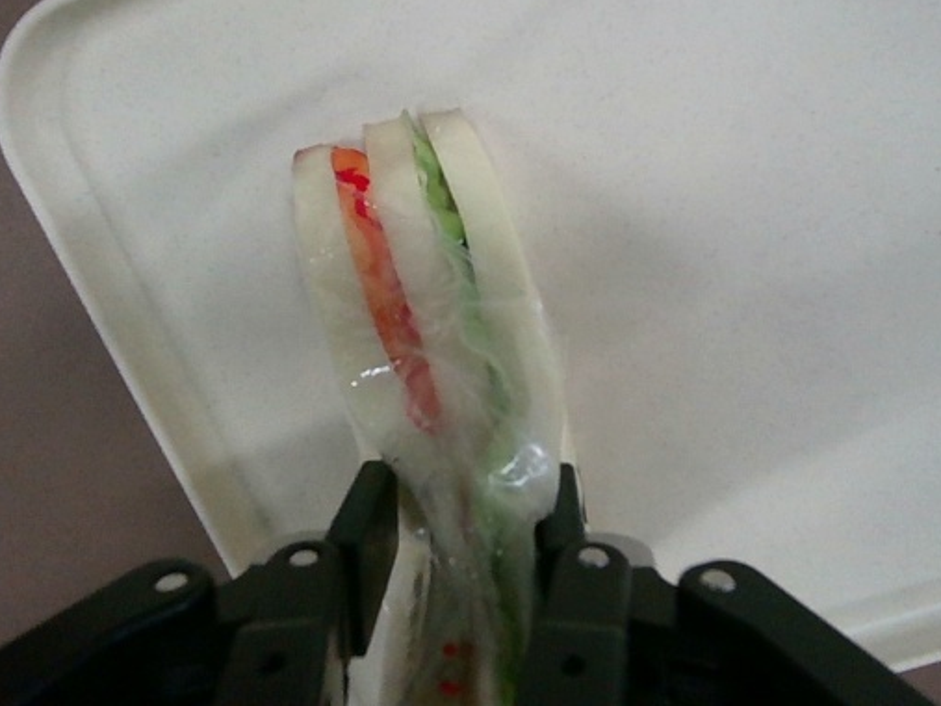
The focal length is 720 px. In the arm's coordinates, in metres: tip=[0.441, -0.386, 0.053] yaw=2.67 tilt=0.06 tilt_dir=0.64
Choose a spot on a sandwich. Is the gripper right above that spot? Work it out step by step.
Sandwich: at (422, 316)
Spot straight below the gripper: (469, 500)
Error right in the picture ≈ -0.009 m
Error up in the picture ≈ 0.042 m
Picture right, in the arm's axes = (cos(yaw), sin(yaw)) = (cos(2.67), sin(2.67)) = (-0.891, 0.454)
Picture up, in the arm's axes = (-sin(yaw), cos(yaw)) = (-0.454, -0.891)
Move = error right × picture right + error up × picture up = -0.009 × (-0.891, 0.454) + 0.042 × (-0.454, -0.891) = (-0.011, -0.042) m
Target = tip + move = (0.441, -0.386) + (-0.011, -0.042) = (0.430, -0.428) m
Distance to move = √((-0.011)² + (-0.042)²) = 0.043 m
Lined up (within 0.02 m)? 0.043 ≥ 0.02, so no
